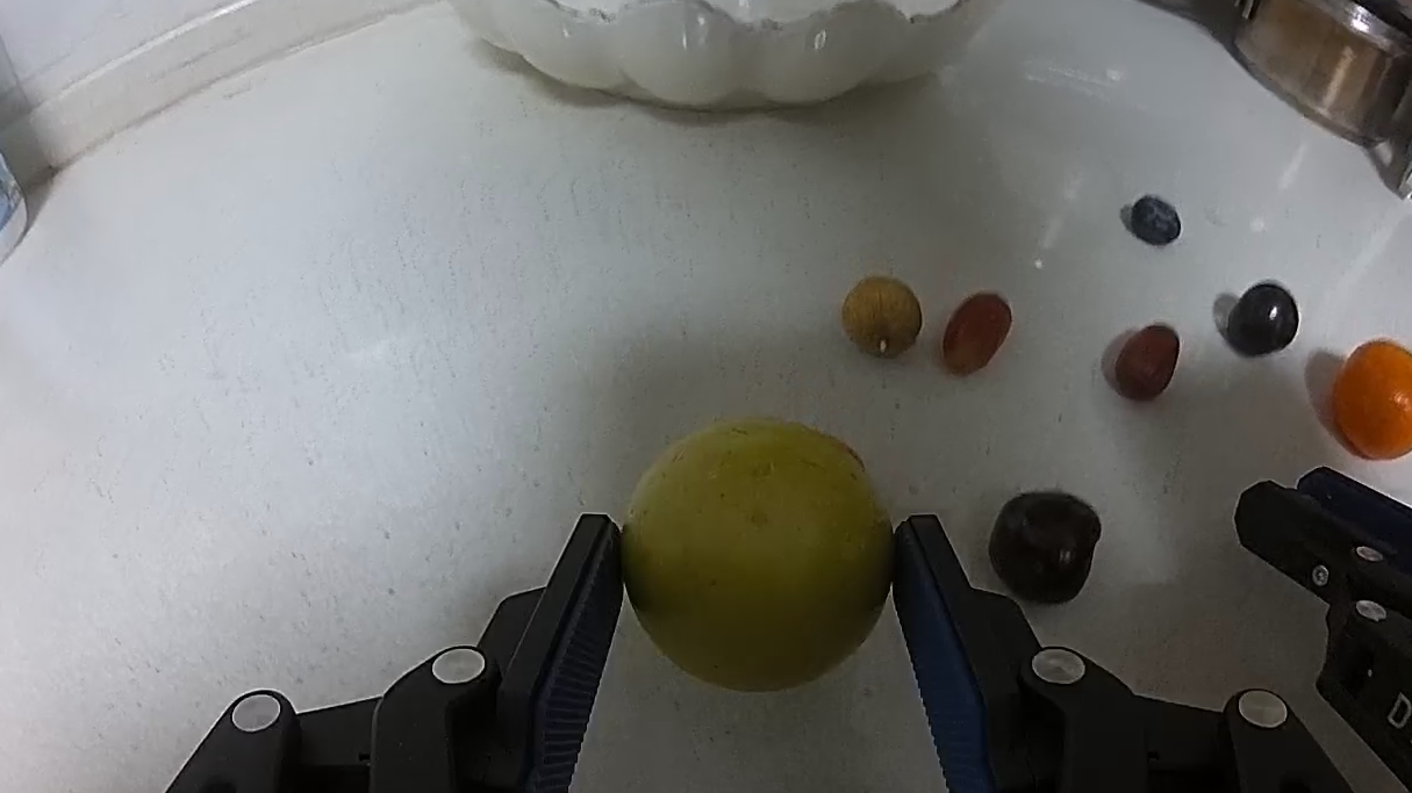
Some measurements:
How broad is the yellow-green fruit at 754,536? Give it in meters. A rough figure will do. 0.04
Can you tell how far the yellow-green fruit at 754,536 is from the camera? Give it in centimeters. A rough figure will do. 10
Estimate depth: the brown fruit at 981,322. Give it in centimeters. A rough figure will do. 21
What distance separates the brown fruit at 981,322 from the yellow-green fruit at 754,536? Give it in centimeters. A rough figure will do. 13
